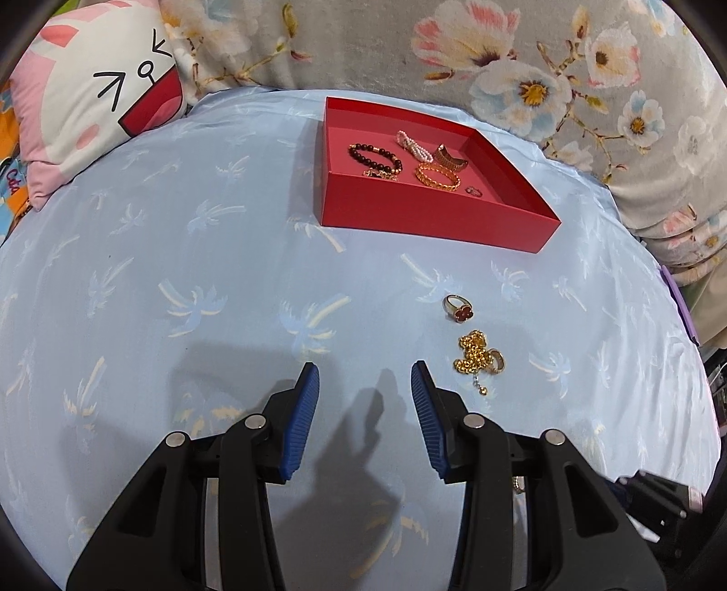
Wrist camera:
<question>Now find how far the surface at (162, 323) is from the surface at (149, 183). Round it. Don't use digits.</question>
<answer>Nineteen centimetres</answer>
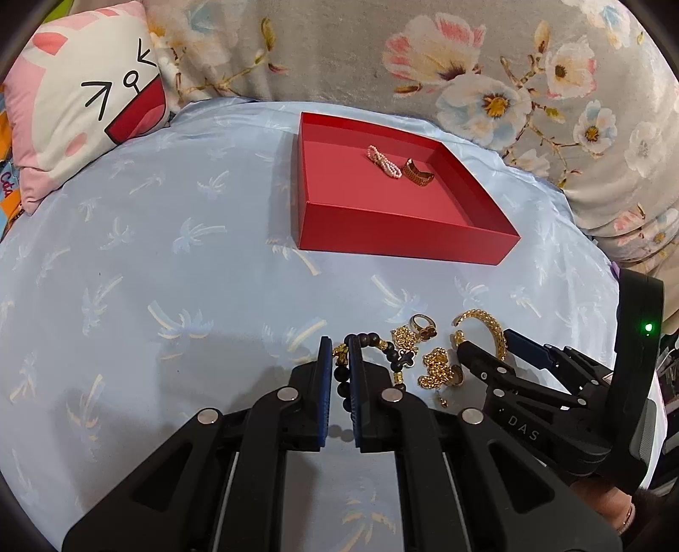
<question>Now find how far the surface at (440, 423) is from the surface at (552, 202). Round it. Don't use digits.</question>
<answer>Seventy-four centimetres</answer>
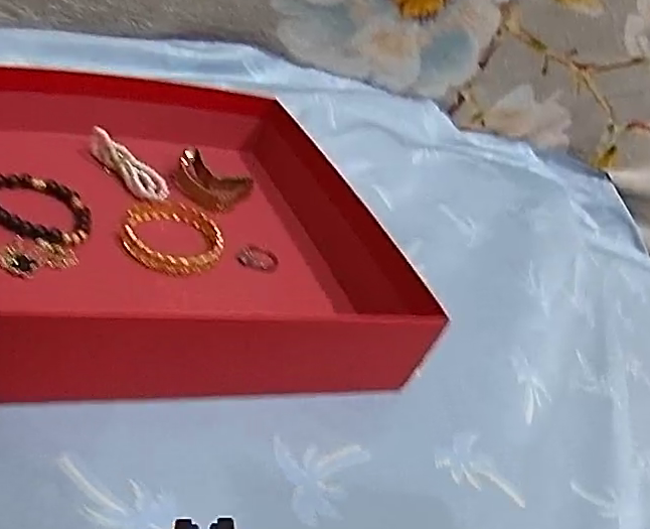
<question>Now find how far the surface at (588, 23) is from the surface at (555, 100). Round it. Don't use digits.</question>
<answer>Ten centimetres</answer>
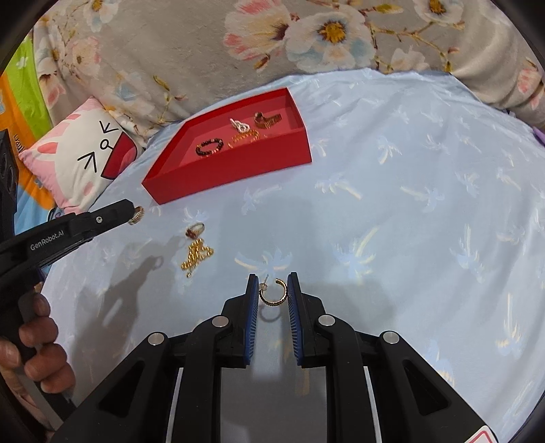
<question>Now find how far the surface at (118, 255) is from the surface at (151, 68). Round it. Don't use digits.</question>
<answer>Fifty-two centimetres</answer>
